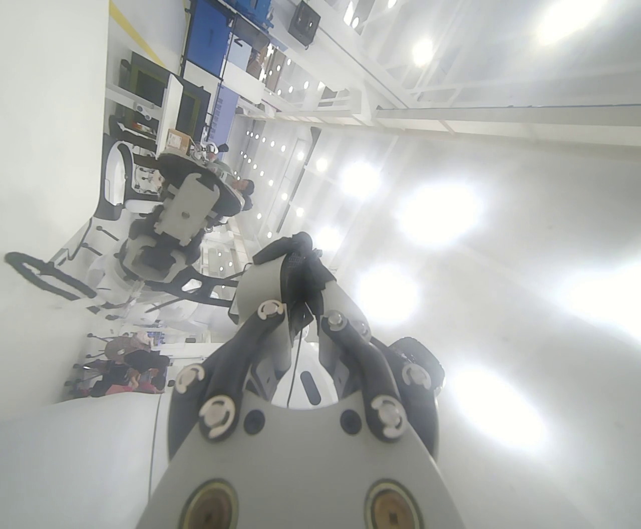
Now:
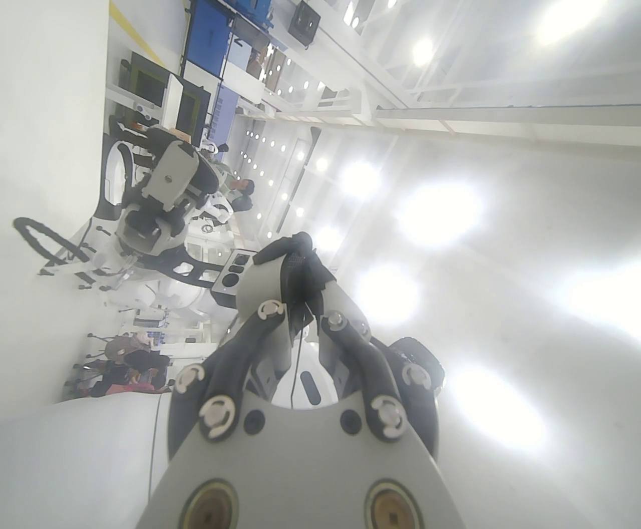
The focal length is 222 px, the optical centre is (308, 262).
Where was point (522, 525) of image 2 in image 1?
[522, 525]
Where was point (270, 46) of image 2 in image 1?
[270, 46]
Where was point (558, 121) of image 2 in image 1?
[558, 121]
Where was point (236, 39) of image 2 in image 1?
[236, 39]
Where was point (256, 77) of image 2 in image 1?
[256, 77]
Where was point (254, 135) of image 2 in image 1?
[254, 135]
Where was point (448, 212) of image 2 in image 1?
[448, 212]
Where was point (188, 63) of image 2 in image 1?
[188, 63]
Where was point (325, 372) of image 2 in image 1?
[325, 372]
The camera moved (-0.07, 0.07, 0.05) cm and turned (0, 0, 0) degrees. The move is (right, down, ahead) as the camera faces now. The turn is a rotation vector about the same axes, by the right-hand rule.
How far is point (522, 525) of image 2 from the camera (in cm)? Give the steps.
Same point in image 1: (522, 525)
Lens distortion: small
Corrected for the turn = (522, 525) rotated by (0, 0, 0) degrees = (522, 525)
Shift in x = 522 - 522 = 0 px, too small to triangulate
Depth ≈ 249.6 cm
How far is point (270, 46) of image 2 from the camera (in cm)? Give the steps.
Same point in image 1: (270, 46)
Lens distortion: small
Corrected for the turn = (270, 46) rotated by (0, 0, 0) degrees = (270, 46)
Shift in x = 270 - 270 = 0 px, too small to triangulate
Depth ≈ 520.5 cm
